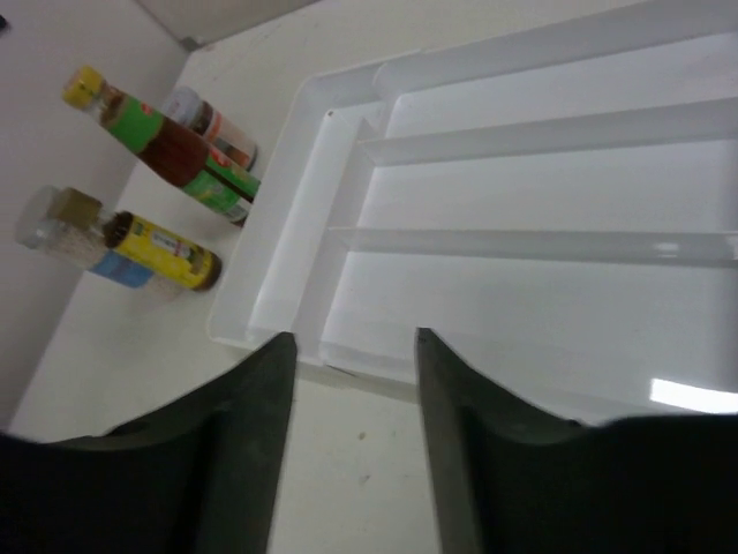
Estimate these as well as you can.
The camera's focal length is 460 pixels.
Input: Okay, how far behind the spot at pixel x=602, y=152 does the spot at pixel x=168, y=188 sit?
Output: Depth difference is 30.7 centimeters.
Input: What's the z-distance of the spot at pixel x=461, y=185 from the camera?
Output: It's about 34.3 centimeters away.
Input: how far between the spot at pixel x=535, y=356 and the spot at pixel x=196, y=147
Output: Close to 32.6 centimeters.
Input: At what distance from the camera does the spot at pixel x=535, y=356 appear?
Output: Around 26.7 centimeters.
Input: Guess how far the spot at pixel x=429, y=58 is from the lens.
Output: About 37.1 centimeters.
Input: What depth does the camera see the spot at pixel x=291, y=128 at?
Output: I'd estimate 43.4 centimeters.
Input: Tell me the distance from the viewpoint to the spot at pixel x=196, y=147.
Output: 39.8 centimeters or so.
